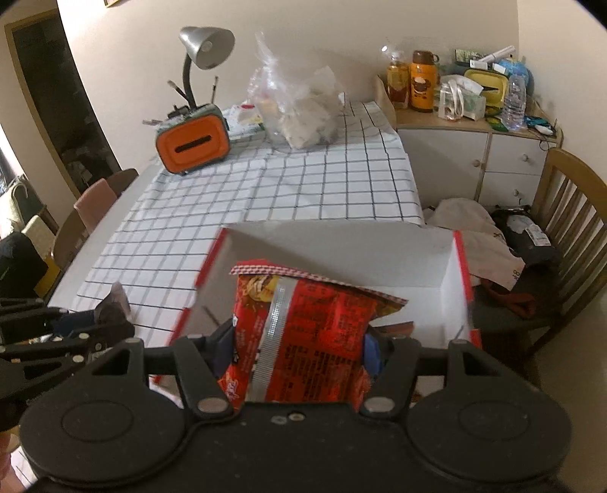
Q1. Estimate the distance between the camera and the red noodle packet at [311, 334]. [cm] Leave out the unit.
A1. 12.1

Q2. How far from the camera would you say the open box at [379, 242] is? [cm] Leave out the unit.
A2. 31.3

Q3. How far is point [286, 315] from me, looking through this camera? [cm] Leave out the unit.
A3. 12.5

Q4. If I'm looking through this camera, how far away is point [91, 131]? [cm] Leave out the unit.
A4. 240.8

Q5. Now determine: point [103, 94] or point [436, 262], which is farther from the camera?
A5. point [103, 94]

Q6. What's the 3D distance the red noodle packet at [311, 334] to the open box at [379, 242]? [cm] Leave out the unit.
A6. 21.7

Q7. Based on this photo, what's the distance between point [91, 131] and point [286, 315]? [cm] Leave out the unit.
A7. 366.3

